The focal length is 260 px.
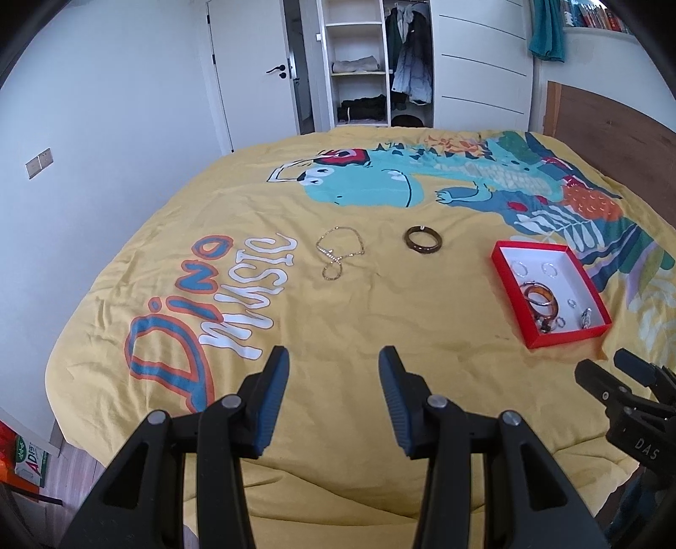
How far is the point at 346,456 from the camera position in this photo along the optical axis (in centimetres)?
22.5

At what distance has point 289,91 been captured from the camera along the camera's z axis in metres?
1.473

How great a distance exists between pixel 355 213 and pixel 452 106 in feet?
4.487

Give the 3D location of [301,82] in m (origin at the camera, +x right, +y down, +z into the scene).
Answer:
(-0.256, -1.569, 1.548)

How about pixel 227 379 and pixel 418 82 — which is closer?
pixel 227 379

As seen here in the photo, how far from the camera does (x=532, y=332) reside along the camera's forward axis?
284 millimetres

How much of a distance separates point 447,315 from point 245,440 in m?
0.344

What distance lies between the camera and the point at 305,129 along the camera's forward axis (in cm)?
179.8

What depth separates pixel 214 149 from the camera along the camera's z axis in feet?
6.606

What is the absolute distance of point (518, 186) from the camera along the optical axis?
0.627 meters

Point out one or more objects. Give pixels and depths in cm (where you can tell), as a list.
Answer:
- open wardrobe [380, 63]: 120.6 cm
- wooden headboard [613, 123]
- white door [249, 72]: 145.5 cm

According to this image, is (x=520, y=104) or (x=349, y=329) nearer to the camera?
(x=349, y=329)

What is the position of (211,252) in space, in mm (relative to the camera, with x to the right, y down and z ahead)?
(-261, -67, 502)

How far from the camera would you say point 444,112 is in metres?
1.268

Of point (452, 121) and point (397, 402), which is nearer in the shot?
point (397, 402)

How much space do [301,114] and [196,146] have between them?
93.5cm

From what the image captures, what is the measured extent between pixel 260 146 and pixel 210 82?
1.436m

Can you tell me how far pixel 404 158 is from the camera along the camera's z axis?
792 mm
